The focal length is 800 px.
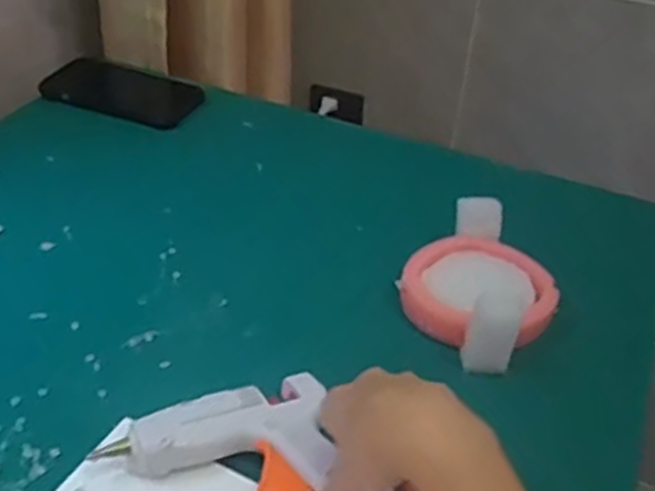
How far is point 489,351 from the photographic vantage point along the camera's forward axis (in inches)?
20.54

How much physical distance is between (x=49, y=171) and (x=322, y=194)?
0.773 ft

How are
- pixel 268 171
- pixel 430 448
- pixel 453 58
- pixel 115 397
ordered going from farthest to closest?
pixel 453 58
pixel 268 171
pixel 115 397
pixel 430 448

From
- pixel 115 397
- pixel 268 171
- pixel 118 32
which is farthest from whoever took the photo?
pixel 118 32

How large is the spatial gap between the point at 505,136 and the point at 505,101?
2.15 inches

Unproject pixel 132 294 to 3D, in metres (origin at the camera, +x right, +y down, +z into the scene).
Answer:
(-0.138, 0.035, 0.564)

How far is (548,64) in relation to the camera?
1051 millimetres

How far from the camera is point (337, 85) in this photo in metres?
1.19

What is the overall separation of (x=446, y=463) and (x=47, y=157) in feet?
1.65

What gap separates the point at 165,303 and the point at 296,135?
0.25 metres

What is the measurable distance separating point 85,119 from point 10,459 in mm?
388

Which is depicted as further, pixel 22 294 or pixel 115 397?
pixel 22 294

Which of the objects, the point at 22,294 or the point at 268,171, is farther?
the point at 268,171

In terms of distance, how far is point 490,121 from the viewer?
1.15m

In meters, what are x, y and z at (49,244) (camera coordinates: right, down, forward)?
(-0.211, -0.001, 0.601)

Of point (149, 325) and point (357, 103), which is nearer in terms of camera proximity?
point (149, 325)

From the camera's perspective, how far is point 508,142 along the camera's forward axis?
1.16 m

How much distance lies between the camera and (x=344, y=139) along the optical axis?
74.6 centimetres

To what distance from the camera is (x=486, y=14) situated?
3.440 ft

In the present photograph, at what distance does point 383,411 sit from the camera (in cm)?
34.4

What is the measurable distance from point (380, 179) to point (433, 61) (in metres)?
0.49

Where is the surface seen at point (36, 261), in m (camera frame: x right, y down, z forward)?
(-0.214, 0.012, 0.583)

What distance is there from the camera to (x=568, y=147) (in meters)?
1.11
